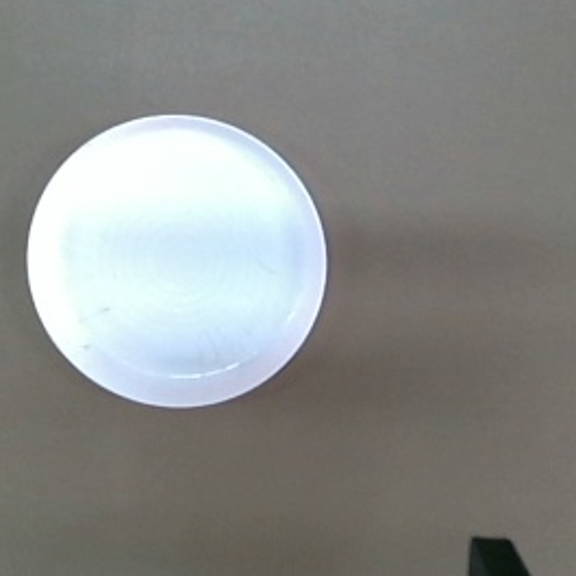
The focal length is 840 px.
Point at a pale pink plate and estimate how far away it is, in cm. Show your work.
Location: (177, 259)
Endpoints: (27, 261), (327, 261)
Size in the image = 327 − 27 = 300 px
Physical size ≈ 18.7 cm
Distance = focal length × physical size / size in the image = 840 × 18.7 / 300 = 52.4 cm
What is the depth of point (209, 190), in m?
0.526
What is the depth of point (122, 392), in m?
0.539
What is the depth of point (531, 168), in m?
0.529
